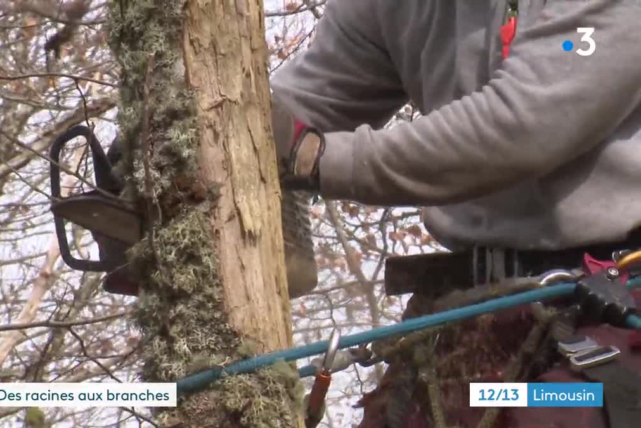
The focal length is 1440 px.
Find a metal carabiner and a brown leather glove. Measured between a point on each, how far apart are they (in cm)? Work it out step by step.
Metal carabiner: pixel (321, 383), depth ≈ 167.4 cm
Brown leather glove: pixel (295, 149), depth ≈ 183.2 cm
Offset in the image plane ≈ 28.0 cm
Depth offset = 183.2 - 167.4 = 15.8 cm
Distance = √(offset in the image plane² + depth offset²) = √(28.0² + 15.8²) = 32.2 cm
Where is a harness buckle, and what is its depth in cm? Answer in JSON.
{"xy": [593, 357], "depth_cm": 176.0}
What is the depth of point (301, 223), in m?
1.919
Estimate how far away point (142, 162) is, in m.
1.697
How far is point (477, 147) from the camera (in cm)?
181.3
